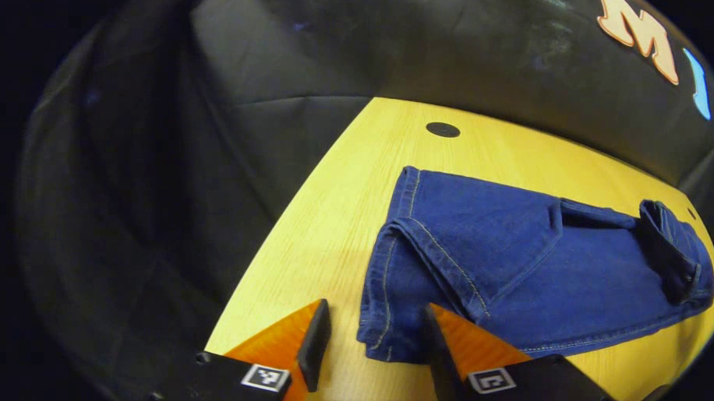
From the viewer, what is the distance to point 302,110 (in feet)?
1.62

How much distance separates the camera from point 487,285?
0.14 metres

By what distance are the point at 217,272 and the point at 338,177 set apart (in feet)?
1.73

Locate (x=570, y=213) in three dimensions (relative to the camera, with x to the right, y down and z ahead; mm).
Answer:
(215, 11, 184)

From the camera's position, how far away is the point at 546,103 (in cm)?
35.1

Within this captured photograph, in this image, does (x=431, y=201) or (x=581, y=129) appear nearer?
(x=431, y=201)

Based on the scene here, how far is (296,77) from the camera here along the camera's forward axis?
44.1 centimetres

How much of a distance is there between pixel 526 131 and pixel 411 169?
1.120ft

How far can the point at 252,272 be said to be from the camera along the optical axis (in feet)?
0.53

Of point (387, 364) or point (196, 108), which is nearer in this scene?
point (387, 364)

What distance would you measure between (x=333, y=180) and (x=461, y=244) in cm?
14.0

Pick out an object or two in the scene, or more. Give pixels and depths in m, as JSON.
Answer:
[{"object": "yellow wooden desk", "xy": [341, 224], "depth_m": 0.199}, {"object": "jeans", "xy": [528, 271], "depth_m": 0.145}]

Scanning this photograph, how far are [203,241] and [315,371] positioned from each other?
0.56 m

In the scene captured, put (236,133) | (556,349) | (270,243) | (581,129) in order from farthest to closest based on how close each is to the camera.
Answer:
(236,133), (581,129), (270,243), (556,349)

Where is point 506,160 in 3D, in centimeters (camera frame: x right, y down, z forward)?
(20.3, -6.6, 29.5)

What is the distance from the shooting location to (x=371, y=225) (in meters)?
0.20

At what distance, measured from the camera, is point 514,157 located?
304 millimetres

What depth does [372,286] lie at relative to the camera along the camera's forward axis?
14.5 cm
